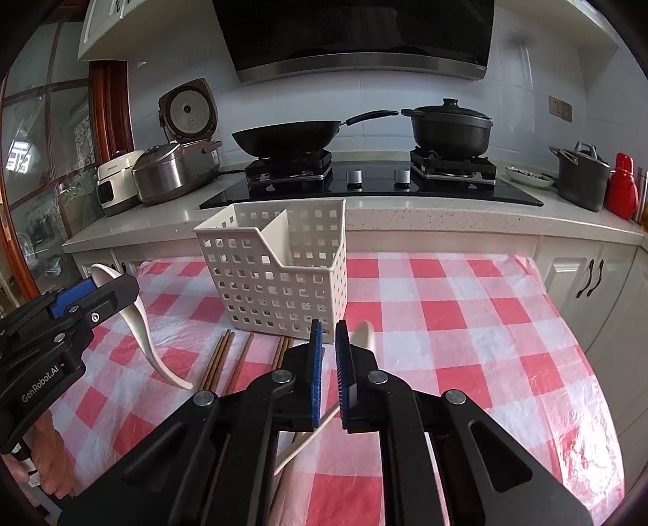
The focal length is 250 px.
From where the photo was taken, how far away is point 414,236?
1.410 ft

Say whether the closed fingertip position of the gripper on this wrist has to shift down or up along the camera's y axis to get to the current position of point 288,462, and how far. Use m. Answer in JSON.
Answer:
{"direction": "down", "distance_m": 0.132}

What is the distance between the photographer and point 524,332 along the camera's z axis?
250 mm

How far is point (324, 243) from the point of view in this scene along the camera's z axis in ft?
0.977

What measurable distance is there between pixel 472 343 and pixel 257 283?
0.859 feet

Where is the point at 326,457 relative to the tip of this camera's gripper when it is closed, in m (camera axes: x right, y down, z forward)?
(0.000, 0.127, 0.042)

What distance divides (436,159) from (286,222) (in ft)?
1.545

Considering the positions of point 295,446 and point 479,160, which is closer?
point 295,446

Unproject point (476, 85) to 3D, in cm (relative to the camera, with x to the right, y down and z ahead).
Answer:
(60.6, -73.4, 66.3)

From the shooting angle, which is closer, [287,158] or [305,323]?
[305,323]

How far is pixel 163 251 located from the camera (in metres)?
0.528

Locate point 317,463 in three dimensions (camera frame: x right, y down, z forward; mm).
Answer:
(-7, 167, 165)

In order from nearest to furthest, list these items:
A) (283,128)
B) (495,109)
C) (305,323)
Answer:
1. (305,323)
2. (283,128)
3. (495,109)

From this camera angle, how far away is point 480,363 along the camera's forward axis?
23.0 centimetres

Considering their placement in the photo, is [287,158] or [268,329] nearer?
[268,329]

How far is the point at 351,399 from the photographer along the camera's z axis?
7.2 cm

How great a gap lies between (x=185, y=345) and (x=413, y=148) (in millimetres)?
974

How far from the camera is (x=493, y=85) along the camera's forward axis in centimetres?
64.1

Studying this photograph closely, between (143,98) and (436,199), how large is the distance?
1412mm

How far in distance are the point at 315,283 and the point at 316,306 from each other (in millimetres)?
29

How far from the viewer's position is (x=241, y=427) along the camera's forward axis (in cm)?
5.4

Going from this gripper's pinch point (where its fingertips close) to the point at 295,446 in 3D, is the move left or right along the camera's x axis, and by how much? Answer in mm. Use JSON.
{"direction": "left", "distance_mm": 27}

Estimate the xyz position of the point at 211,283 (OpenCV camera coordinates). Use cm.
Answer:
(-20.9, 2.9, 42.4)

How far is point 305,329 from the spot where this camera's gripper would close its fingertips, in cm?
15.6

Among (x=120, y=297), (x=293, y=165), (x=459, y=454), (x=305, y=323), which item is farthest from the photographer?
(x=293, y=165)

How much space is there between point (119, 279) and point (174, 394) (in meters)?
0.187

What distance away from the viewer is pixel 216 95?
0.810 meters
